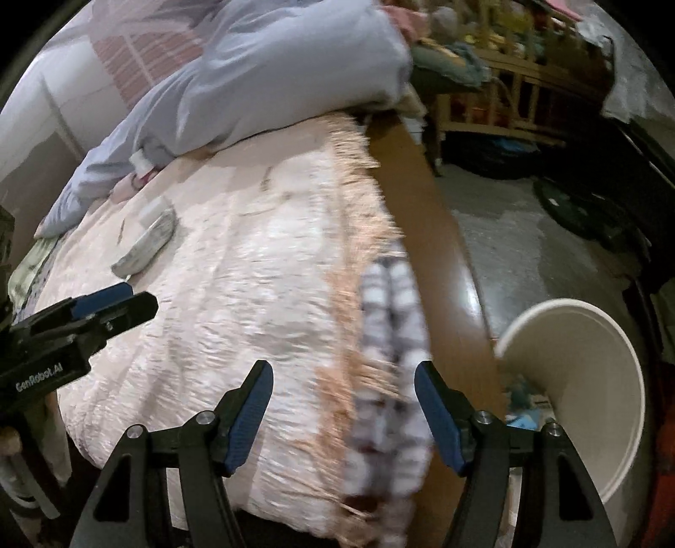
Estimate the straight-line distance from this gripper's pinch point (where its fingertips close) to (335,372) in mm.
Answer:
17

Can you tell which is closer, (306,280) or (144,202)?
(306,280)

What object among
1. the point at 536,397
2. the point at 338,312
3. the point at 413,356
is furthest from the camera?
the point at 536,397

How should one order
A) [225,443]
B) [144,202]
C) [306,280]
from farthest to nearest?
[144,202] → [306,280] → [225,443]

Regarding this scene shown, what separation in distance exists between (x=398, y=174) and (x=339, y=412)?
0.764ft

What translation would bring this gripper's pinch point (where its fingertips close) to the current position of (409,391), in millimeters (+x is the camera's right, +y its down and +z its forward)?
(36, 13, 2)

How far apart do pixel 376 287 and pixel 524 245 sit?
0.797 meters

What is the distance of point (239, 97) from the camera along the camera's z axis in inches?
9.51

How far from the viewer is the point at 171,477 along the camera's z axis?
0.128 metres

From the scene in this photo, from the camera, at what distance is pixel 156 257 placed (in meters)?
0.299

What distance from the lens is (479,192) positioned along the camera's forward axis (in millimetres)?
823

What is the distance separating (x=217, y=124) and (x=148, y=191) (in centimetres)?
25.2

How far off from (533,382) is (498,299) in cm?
30.9

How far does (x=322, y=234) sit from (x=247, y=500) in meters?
0.209

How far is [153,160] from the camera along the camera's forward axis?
1.358ft

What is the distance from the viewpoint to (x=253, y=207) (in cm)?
26.3

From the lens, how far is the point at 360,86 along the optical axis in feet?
0.798

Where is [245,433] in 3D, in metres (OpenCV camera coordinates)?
(-0.033, 0.047, 0.078)

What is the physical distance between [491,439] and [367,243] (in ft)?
0.457

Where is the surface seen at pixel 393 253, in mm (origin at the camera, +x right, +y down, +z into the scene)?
(35, -30, 167)

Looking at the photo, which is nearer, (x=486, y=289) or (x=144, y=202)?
(x=144, y=202)

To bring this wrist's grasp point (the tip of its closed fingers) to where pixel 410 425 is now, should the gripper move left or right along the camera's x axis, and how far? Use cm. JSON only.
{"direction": "right", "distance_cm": 3.6}

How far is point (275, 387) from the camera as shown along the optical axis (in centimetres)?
15.5

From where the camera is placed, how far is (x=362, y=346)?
14.3 centimetres

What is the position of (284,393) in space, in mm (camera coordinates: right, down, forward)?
(-34, 59, 152)

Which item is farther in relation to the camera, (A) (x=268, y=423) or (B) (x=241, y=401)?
(A) (x=268, y=423)

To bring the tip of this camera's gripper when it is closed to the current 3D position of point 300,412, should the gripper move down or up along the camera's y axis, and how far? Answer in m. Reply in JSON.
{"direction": "down", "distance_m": 0.030}
